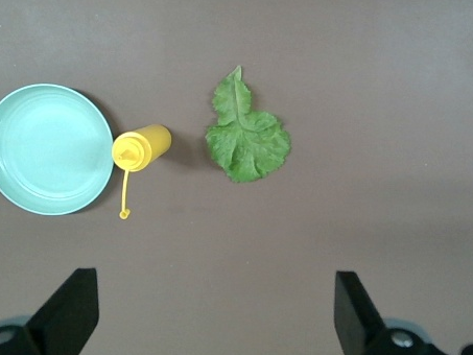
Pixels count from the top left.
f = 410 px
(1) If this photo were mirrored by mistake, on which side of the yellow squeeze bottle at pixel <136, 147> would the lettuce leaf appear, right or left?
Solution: Left
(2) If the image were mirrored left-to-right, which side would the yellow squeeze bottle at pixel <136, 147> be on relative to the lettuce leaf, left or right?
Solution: Right
